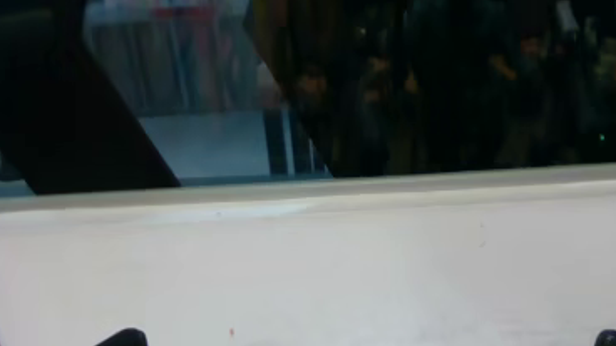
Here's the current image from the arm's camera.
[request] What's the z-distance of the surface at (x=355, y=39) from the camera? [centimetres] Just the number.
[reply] 67.7
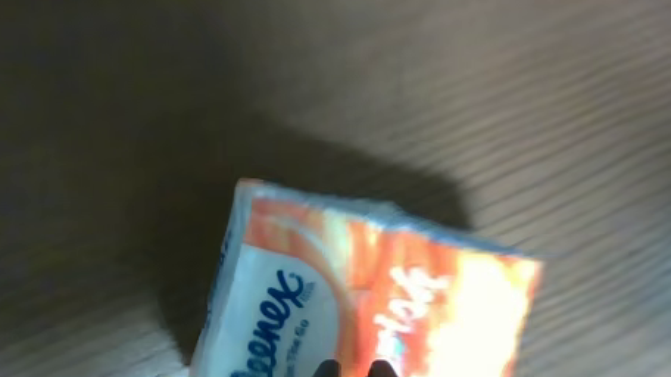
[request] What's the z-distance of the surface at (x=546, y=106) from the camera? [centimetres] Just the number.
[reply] 14.5
